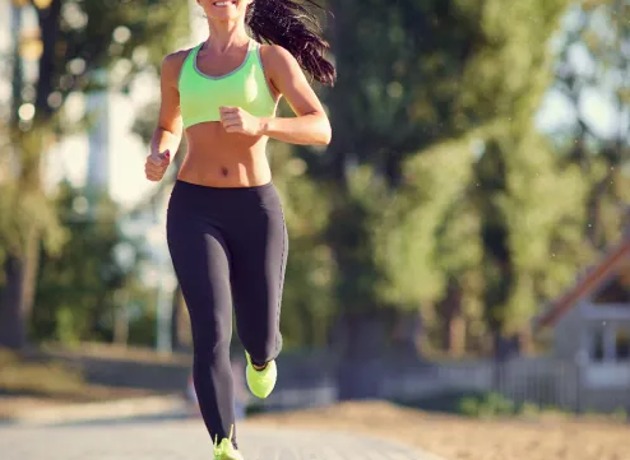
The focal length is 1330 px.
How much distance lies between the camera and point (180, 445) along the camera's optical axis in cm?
1231

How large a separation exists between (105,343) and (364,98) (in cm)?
3295

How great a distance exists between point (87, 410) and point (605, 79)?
20998mm

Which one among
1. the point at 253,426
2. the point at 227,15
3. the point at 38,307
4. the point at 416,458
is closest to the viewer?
the point at 227,15

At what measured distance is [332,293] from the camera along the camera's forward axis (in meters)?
26.1

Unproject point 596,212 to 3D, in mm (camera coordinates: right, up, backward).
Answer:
(10171, 646, -48056)

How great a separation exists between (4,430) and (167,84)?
1280 centimetres

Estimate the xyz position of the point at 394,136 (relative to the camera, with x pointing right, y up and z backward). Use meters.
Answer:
(1.51, 1.76, -25.16)

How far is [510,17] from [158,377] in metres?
21.8

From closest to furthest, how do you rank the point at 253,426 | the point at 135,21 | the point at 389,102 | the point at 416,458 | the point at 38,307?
the point at 416,458 → the point at 253,426 → the point at 389,102 → the point at 135,21 → the point at 38,307

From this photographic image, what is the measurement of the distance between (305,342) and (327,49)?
53717 millimetres

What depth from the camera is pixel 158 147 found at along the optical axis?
647cm

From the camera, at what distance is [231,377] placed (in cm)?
624

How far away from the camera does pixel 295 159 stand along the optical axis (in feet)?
85.5

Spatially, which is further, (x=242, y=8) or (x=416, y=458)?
(x=416, y=458)

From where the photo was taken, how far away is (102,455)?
34.7 ft

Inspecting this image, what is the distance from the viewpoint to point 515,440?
17.5m

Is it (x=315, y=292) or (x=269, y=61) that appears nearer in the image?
(x=269, y=61)

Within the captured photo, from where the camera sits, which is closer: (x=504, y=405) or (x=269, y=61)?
(x=269, y=61)

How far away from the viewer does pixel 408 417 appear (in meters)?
24.7

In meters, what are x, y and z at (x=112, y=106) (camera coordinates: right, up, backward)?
(-11.38, 6.97, -75.09)

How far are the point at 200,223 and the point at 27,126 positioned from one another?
26.0m

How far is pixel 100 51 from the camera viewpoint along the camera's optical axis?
1268 inches
